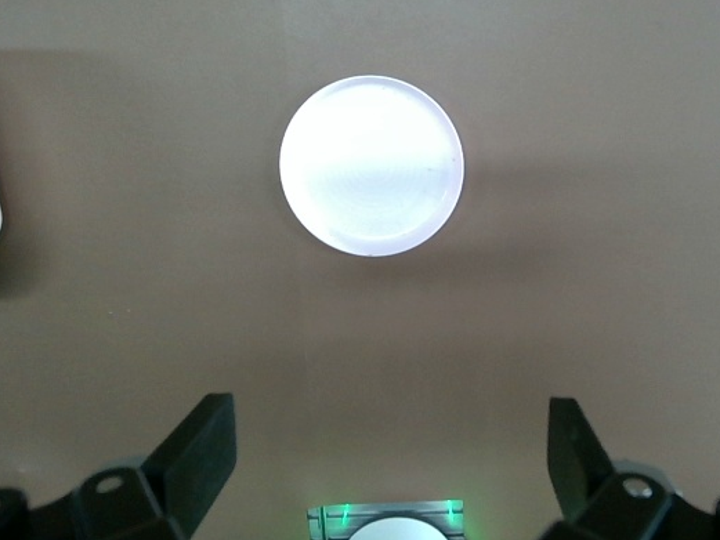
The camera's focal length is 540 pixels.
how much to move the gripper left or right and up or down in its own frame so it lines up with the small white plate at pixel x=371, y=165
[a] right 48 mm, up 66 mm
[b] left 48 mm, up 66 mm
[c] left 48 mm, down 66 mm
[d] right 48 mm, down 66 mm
b
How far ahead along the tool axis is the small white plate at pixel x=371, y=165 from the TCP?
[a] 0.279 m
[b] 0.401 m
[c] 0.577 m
b
